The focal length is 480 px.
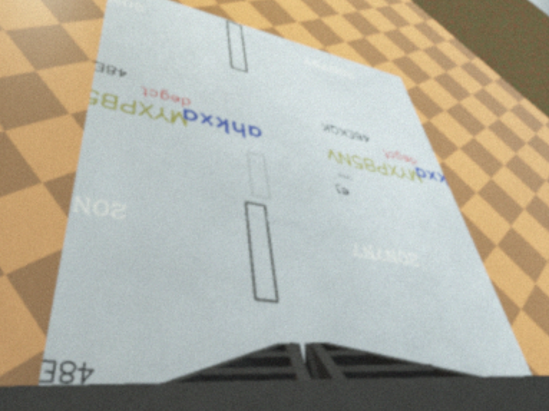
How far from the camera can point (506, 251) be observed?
28.4 cm

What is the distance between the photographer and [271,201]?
0.733 feet

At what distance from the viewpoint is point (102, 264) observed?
16.8 centimetres

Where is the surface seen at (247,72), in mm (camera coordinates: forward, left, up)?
(276, 16, 77)

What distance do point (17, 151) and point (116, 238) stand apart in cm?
5.2

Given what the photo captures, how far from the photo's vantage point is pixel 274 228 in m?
0.214

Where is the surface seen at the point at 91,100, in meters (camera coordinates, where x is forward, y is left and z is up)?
(0.210, 0.082, 0.047)

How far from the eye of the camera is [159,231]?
186 millimetres

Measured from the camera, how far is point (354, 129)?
29.0 centimetres

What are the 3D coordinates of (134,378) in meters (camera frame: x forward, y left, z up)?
(0.151, 0.044, -0.054)

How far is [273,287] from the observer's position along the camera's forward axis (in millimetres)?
195

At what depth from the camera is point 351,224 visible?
23.8cm

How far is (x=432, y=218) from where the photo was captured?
0.270 meters
